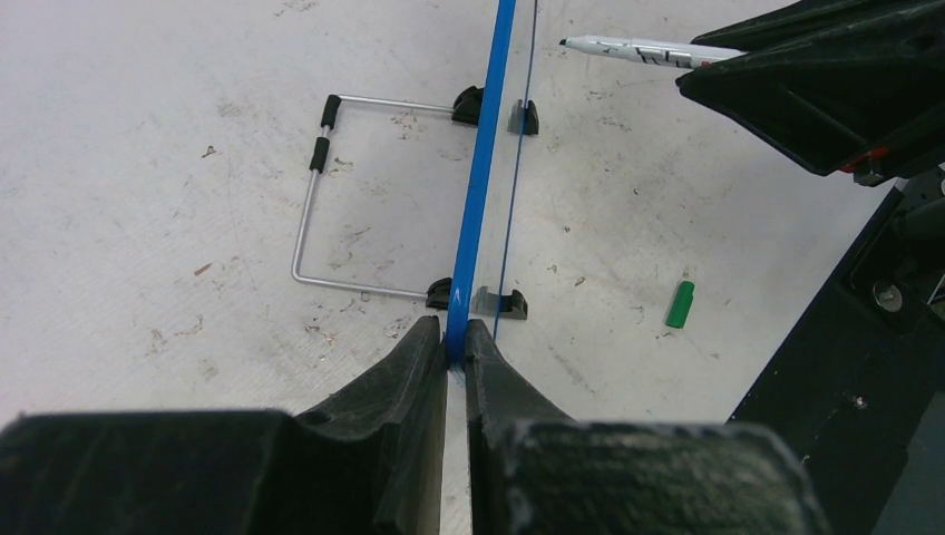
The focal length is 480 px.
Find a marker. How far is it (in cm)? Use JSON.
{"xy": [654, 52], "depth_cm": 21.6}
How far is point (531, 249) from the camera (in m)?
0.38
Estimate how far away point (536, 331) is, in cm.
36.5
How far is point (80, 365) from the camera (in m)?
0.30
